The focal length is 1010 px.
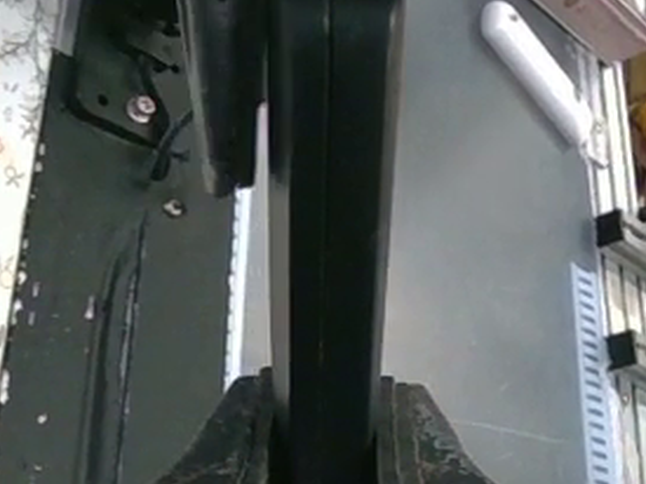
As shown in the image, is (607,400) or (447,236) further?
(607,400)

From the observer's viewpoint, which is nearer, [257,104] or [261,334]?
[257,104]

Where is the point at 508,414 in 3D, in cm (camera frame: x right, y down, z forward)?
(12.9, 12.0, 69.1)

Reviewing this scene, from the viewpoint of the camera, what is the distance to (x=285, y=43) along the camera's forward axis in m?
0.087

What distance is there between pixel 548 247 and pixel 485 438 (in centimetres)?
19.8

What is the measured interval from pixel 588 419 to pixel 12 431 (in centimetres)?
47.3

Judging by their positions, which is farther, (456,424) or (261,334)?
(456,424)

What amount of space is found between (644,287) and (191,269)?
510 millimetres

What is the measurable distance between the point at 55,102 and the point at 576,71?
0.568m

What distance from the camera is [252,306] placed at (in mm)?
549

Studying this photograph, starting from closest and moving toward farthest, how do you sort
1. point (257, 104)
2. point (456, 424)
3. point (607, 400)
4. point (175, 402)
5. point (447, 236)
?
point (257, 104) < point (175, 402) < point (456, 424) < point (447, 236) < point (607, 400)

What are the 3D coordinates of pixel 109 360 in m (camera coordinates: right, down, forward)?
(-0.100, 0.056, 0.475)

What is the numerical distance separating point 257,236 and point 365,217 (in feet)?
1.556

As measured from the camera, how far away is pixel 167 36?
55.8cm

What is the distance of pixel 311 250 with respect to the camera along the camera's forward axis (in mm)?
97

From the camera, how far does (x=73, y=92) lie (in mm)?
504

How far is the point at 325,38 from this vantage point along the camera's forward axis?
87 millimetres

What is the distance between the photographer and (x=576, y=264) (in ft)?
2.693

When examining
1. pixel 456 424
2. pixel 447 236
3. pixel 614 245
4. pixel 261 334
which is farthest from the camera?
pixel 614 245

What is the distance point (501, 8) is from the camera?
31.94 inches

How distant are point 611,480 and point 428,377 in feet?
0.704

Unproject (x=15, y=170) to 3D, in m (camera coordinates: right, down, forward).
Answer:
(-0.143, -0.033, 0.475)

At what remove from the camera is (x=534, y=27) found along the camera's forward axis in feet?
2.922
